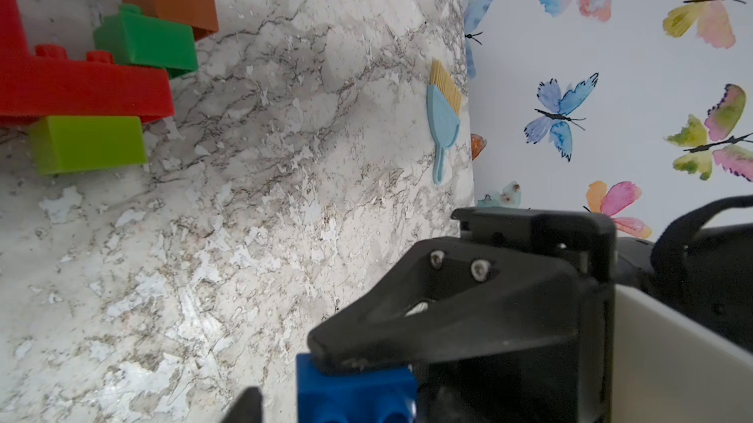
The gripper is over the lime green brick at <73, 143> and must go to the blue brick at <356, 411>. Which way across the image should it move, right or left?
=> Right.
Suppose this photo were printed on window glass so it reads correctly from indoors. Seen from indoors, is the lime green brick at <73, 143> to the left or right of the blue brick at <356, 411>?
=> Left.
